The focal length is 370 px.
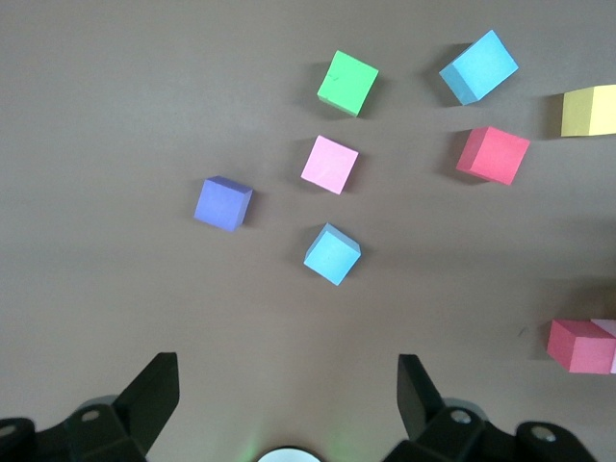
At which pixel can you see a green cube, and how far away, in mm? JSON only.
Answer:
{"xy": [347, 83], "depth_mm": 482}

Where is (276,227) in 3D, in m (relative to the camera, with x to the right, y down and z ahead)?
(-0.054, -0.012, 0.594)

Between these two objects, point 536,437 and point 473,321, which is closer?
point 536,437

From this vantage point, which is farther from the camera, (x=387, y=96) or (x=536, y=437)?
(x=387, y=96)

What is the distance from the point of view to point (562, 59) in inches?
20.36

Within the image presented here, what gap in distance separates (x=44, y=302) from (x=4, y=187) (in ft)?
0.67

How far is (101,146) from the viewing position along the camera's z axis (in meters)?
0.58

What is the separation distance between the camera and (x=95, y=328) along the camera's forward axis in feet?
2.14

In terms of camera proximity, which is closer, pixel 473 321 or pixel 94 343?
pixel 473 321

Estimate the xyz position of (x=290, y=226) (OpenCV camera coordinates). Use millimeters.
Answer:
(-33, -13, 592)

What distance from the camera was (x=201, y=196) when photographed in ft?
1.73

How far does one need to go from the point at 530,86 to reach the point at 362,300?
40.4 centimetres

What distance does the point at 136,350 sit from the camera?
0.66 m

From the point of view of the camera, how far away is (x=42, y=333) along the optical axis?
2.165 feet

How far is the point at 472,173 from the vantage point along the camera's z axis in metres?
0.55

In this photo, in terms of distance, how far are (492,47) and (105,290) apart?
27.09 inches

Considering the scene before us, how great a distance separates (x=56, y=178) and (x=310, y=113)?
420 mm

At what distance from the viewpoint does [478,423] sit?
0.10m
